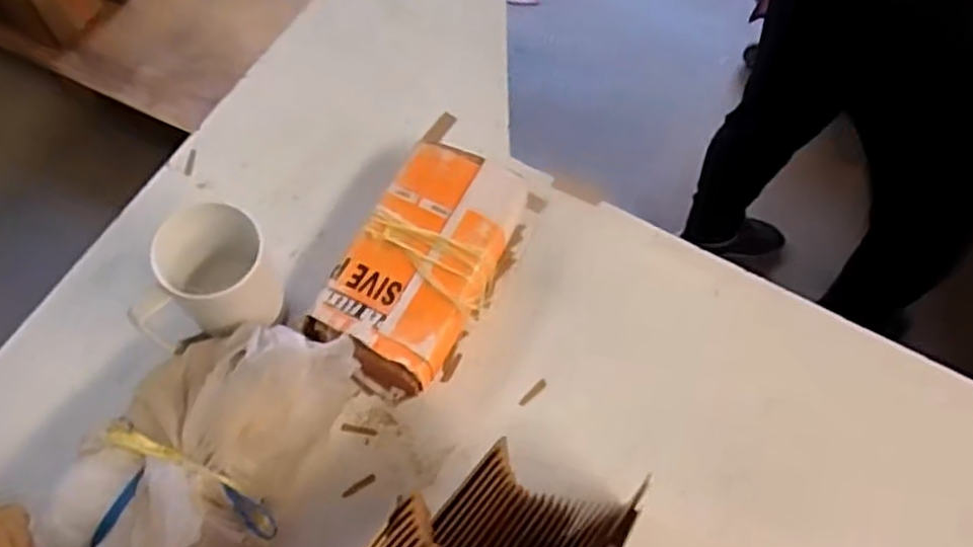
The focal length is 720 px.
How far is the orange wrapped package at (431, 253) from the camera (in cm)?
68.2
